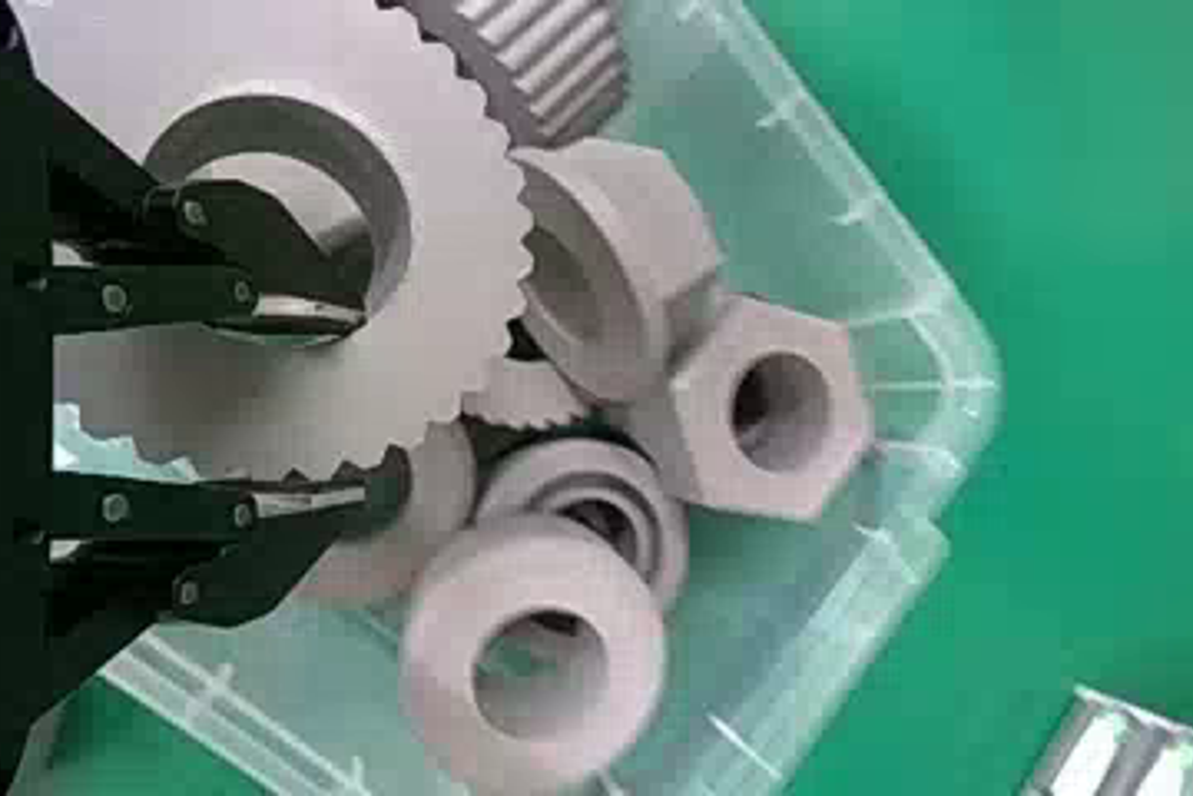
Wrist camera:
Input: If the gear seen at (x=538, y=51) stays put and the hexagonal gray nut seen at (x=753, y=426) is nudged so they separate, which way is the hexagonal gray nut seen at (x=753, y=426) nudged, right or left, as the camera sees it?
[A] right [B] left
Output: [A] right
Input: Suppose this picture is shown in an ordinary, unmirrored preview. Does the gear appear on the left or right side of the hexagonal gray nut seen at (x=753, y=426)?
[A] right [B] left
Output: [B] left
